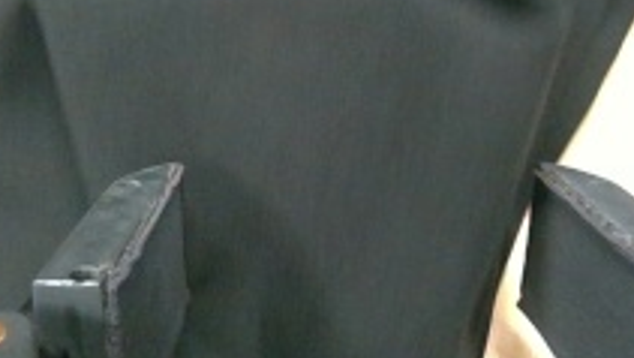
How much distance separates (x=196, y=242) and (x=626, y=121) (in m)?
0.10

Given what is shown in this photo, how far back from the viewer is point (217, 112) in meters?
0.15

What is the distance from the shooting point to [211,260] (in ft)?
0.46

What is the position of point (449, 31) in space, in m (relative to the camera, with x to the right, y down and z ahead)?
(0.029, -0.033, 0.145)

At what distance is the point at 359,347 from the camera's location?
4.89 inches

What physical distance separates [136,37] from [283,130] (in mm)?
46

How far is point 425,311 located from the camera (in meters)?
0.12

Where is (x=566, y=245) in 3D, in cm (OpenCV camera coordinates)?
(3.4, 0.9, 9.1)

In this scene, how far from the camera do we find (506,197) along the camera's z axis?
0.433 ft

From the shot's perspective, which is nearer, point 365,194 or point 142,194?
point 142,194

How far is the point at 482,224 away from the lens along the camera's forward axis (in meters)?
0.13

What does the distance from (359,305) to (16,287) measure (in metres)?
0.08

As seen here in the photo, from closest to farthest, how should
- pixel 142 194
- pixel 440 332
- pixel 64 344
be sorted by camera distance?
pixel 64 344 < pixel 142 194 < pixel 440 332

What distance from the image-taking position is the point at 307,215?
0.460 feet

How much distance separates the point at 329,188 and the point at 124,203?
0.197 feet

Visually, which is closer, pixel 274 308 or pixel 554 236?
pixel 554 236

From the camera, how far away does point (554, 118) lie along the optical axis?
0.469 feet

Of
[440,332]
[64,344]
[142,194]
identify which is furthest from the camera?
[440,332]

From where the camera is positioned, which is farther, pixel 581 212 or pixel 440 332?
pixel 440 332

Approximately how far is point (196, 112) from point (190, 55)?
1.5 centimetres

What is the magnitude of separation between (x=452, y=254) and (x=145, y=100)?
81mm

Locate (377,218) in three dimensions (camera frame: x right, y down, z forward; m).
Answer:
(0.012, 0.008, 0.137)

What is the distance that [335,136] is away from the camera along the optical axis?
5.70 inches
